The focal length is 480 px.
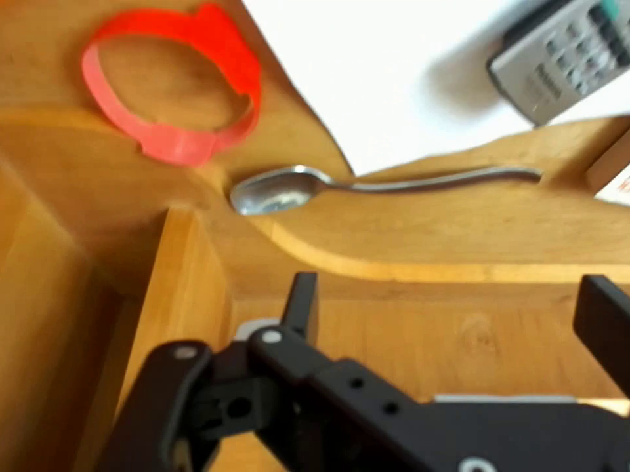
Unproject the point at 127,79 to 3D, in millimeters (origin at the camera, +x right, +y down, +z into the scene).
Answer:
(-100, -84, 268)

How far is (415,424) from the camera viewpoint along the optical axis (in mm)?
77

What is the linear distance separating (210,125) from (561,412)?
25.1 cm

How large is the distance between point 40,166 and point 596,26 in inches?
12.28

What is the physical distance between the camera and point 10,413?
1.038ft

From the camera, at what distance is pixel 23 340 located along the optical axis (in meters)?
0.327

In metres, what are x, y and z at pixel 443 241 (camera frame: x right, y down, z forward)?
(0.106, 0.005, 0.388)

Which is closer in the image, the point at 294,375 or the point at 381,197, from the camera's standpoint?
the point at 294,375

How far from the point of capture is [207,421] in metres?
0.108

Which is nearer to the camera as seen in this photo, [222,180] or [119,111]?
[119,111]

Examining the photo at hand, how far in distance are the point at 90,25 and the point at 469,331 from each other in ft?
1.173

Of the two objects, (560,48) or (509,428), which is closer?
(509,428)

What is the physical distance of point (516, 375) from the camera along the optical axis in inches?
15.72

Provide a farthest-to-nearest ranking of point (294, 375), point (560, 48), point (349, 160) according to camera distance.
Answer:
point (349, 160) > point (560, 48) > point (294, 375)

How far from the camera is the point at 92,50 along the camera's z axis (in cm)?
23.9

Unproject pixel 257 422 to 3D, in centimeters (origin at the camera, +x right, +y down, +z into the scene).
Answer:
(-1.4, 4.5, 11.7)

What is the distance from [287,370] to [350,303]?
1.134 feet

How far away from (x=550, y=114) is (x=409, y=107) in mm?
75

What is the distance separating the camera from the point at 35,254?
0.338 metres

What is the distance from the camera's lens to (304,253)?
1.298ft

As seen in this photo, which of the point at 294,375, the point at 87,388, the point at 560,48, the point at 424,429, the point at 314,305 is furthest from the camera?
the point at 87,388

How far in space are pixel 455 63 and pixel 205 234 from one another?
0.690 ft

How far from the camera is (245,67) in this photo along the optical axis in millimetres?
244
